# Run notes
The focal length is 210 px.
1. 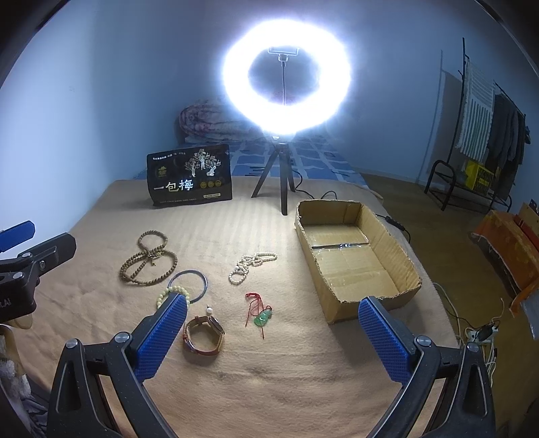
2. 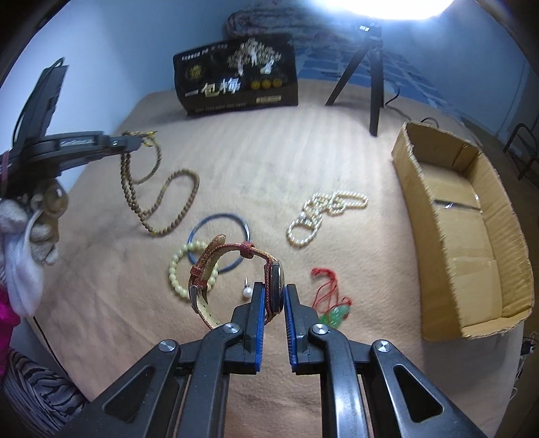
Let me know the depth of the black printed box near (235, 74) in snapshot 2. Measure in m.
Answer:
0.297 m
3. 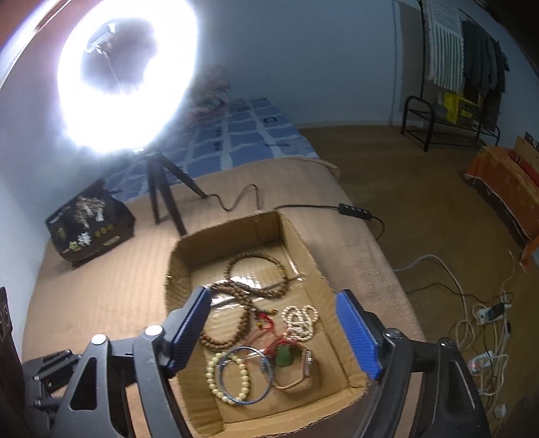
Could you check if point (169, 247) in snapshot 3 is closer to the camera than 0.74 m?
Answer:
yes
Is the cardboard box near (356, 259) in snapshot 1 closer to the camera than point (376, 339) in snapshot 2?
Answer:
no
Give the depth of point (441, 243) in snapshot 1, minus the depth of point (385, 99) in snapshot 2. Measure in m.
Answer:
0.630 m
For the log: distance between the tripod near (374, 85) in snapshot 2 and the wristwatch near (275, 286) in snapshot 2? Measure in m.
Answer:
0.346 m
